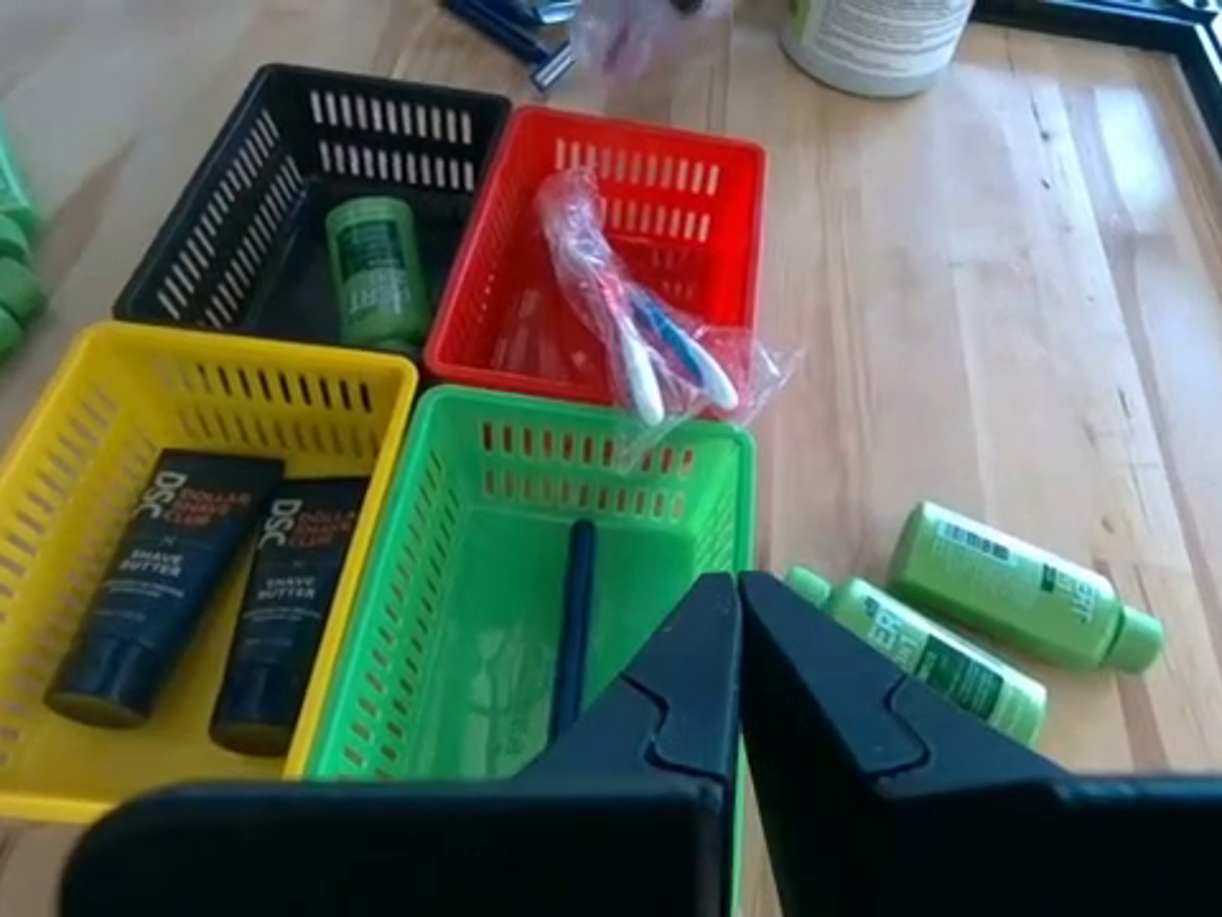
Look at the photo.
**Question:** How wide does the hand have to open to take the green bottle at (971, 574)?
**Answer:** About 1.4 inches.

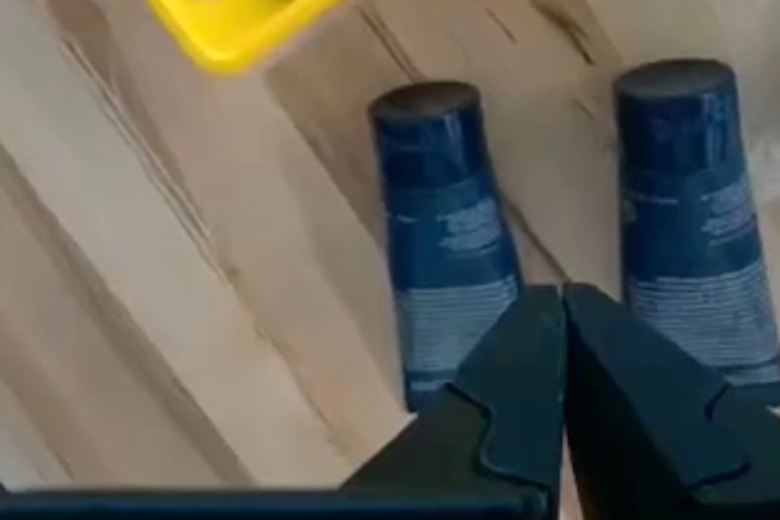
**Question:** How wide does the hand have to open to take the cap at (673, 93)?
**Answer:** About 1.1 inches.

